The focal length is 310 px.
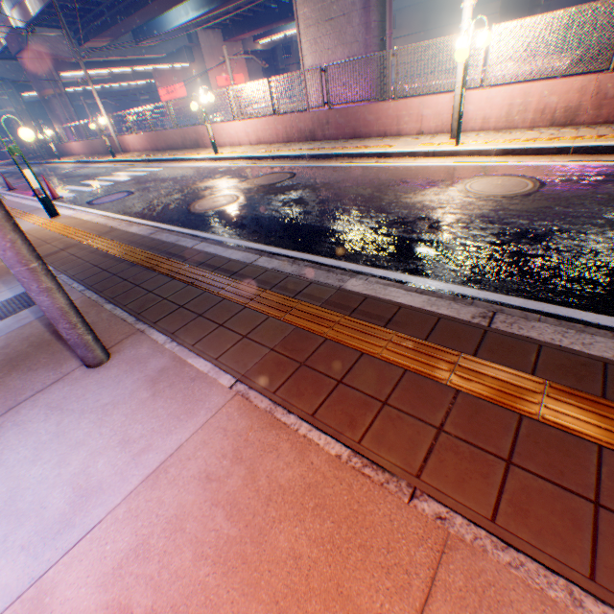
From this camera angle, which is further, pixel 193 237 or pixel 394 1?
pixel 394 1

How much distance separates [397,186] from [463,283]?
3909mm

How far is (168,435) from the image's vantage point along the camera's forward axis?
2031mm

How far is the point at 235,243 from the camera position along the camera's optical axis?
5.21 metres

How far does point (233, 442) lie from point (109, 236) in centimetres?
564

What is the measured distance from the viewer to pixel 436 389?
2008 millimetres

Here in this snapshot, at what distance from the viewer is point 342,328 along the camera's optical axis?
2645 millimetres

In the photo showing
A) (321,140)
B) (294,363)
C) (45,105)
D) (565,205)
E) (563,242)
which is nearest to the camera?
(294,363)

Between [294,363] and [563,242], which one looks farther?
[563,242]

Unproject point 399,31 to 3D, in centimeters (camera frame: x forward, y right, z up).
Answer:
(4356, 1314, 3914)

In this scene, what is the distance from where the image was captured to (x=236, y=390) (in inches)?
88.7

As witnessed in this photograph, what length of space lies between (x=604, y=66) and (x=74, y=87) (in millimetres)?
54465

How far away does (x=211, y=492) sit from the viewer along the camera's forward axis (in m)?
1.69

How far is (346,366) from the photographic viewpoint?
2281mm

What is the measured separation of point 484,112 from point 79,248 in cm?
1022

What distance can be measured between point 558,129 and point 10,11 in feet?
133

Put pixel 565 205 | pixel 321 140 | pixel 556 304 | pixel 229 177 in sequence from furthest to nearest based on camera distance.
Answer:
pixel 321 140
pixel 229 177
pixel 565 205
pixel 556 304

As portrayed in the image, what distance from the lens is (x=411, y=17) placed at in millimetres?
42031

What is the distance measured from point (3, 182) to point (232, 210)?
2306cm

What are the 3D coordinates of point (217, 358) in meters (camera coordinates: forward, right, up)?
(2.58, -0.75, -0.43)

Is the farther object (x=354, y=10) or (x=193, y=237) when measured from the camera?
(x=354, y=10)

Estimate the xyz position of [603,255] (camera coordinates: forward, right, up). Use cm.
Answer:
(331, 320, 55)

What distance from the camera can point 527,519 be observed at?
4.53 ft
